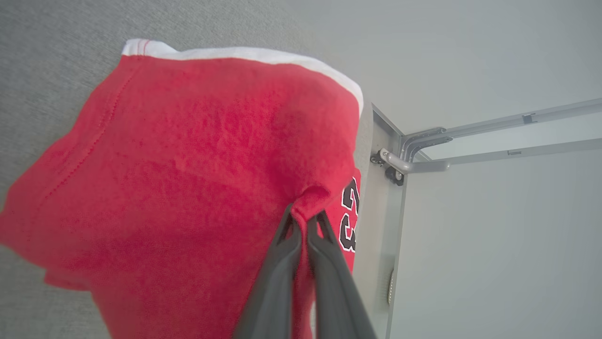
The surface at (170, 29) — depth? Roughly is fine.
approximately 0.17m
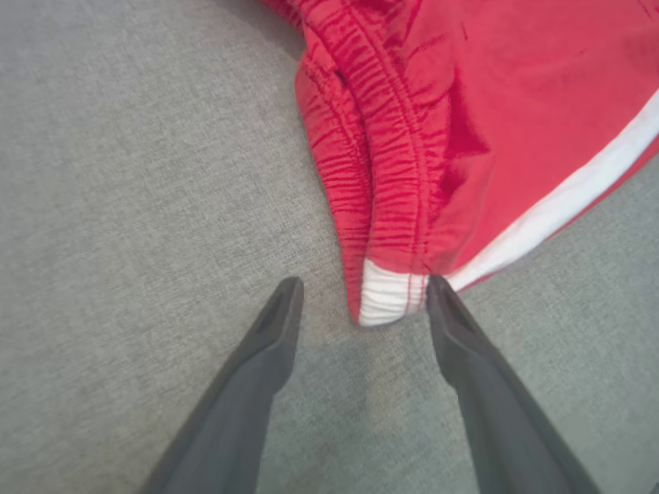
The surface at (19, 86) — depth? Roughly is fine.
approximately 0.13m
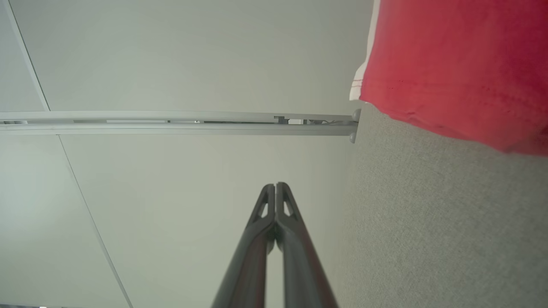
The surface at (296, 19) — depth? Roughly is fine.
approximately 0.56m
